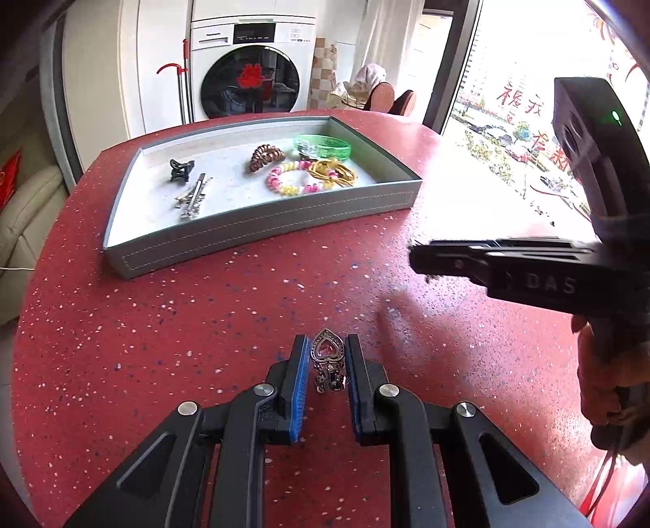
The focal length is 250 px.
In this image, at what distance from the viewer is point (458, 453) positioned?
5.2 cm

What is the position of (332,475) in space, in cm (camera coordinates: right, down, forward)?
(0.3, 10.4, 10.2)

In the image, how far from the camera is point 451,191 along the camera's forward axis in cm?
30.6

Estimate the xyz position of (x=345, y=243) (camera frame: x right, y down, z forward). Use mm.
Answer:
(15, -29, 209)

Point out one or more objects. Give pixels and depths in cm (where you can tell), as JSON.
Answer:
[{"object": "silver heart earring", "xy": [327, 359], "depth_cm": 12.2}, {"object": "yellow cord bracelet", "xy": [333, 171]}, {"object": "brown coil tie", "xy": [266, 154]}, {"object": "pink-yellow bead bracelet", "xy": [294, 182]}, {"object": "grey jewelry tray", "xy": [264, 233], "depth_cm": 19.4}, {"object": "green bangle", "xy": [322, 146]}]

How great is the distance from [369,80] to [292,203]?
109.4 centimetres

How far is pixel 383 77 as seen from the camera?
87.2 centimetres

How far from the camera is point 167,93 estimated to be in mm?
762

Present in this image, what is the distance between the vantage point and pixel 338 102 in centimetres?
96.1

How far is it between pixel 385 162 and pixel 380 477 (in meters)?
0.301

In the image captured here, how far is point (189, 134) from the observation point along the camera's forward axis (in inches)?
10.25

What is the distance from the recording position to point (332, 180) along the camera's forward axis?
0.237m

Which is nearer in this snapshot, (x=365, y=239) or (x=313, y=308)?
(x=313, y=308)

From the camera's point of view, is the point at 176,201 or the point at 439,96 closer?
the point at 176,201

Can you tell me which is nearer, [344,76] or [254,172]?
[254,172]

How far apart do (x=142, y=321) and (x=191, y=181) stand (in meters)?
0.172

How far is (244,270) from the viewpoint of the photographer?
0.178 m

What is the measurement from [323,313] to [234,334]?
60 mm
